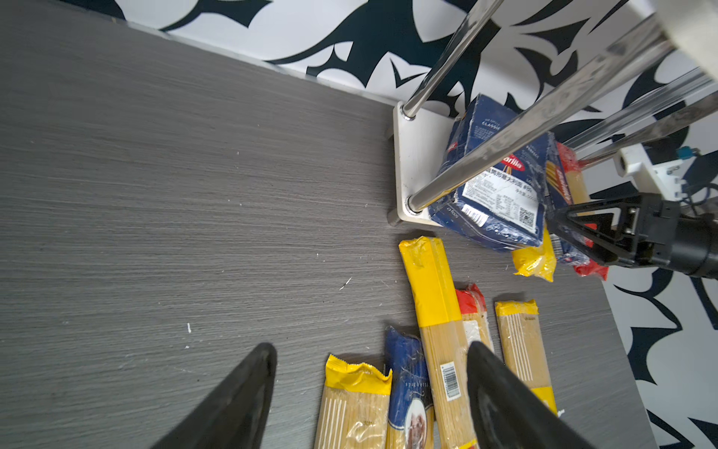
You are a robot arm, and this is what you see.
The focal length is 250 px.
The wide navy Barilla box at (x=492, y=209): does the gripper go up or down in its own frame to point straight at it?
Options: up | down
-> down
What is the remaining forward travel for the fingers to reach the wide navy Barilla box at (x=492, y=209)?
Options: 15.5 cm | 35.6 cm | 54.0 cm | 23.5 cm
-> 23.5 cm
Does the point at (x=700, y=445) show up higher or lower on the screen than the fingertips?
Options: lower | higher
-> lower
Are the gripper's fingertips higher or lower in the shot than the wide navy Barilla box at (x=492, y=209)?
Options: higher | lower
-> lower
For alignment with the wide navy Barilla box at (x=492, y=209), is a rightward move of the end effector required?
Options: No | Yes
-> Yes
